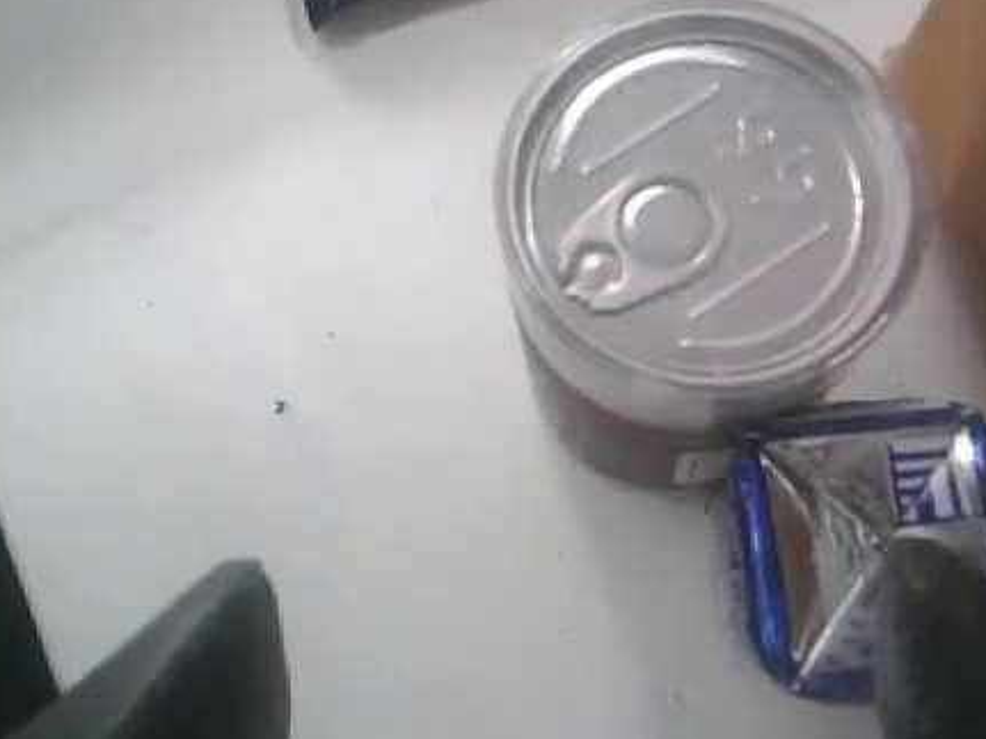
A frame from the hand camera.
Q: I need to know whether the silver-topped can at pixel x=708, y=170 is less than 7 centimeters from the hand's fingertips.
A: No.
